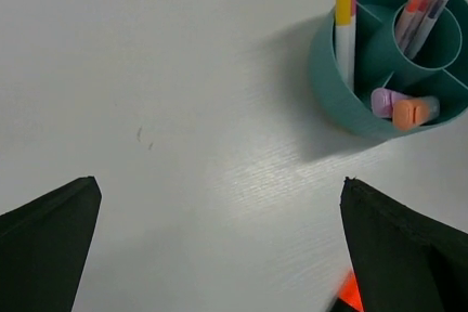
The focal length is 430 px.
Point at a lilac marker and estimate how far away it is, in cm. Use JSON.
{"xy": [384, 99], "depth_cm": 33.5}
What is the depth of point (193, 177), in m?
0.417
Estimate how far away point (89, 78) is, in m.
0.420
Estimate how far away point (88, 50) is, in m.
0.425
